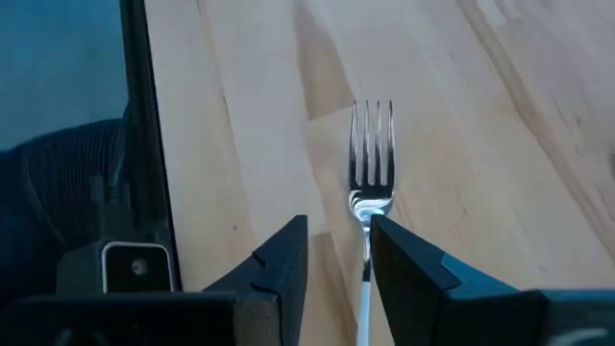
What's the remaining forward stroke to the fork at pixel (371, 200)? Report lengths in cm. approx. 6.0 cm
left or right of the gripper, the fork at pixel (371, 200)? right
